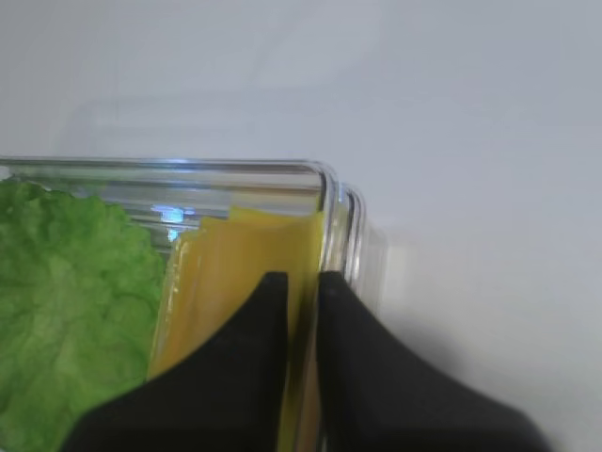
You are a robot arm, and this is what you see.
[request] Compute the distance between the fingertips and the yellow cheese seen at <246, 268>. Tell me briefly.
[reply] 5.2 centimeters from the fingertips.
